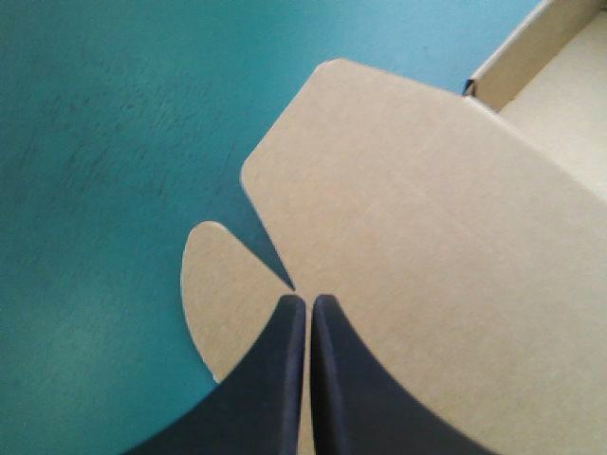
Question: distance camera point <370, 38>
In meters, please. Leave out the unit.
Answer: 0.440

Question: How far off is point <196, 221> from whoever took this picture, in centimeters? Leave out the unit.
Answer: 41.3

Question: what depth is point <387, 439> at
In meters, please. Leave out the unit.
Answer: 0.063

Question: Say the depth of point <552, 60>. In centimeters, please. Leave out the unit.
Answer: 40.7

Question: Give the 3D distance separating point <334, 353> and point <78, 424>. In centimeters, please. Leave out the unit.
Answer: 37.0

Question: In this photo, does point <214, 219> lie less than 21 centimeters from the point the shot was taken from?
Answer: no

